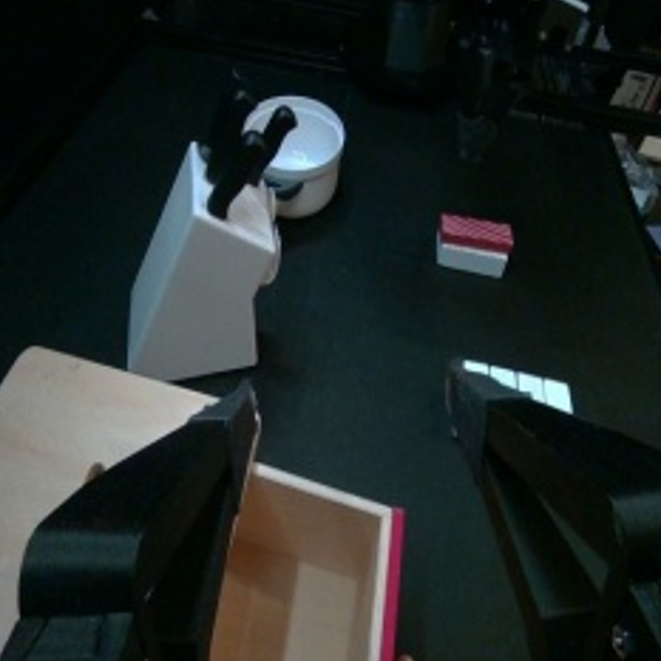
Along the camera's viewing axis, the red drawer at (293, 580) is 28.9 cm out.
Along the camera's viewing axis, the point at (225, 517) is 11.8 cm out.
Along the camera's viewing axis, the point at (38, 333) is 37.9 cm out.
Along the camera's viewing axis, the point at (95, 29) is 58.7 cm out.
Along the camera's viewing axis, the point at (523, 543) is 11.0 cm out.
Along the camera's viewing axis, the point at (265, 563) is 29.1 cm out.
